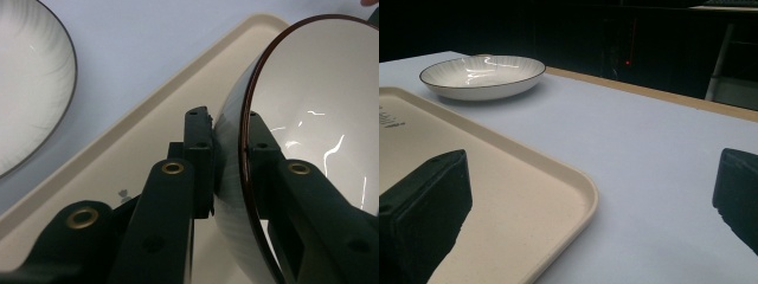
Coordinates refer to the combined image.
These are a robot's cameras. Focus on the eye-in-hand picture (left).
<question>Distance from camera to the bowl at x=355, y=118: does it exceed 5 inches?</question>
<answer>Yes.</answer>
<question>Compared with pixel x=331, y=78, is pixel x=20, y=185 closer to the camera?</question>
<answer>No.</answer>
<question>Does pixel x=212, y=104 lie farther from the camera than pixel x=298, y=88?</question>
<answer>Yes.</answer>
<question>which one is more distant pixel x=342, y=104 or pixel x=31, y=37
Answer in a sentence.</question>
<answer>I think pixel x=31, y=37.</answer>
<question>How far does the camera sit from pixel x=24, y=25? Answer in a sentence.</question>
<answer>It's roughly 8.2 inches from the lens.</answer>
<question>Based on this photo, what's the distance between the bowl at x=355, y=118 and pixel x=31, y=37? Tell me briefly.</question>
<answer>Best guess: 9.7 inches.</answer>
<question>Give the 3D distance separating pixel x=212, y=104 and pixel x=342, y=104. Answer in a sentence.</question>
<answer>It comes to 4.2 inches.</answer>
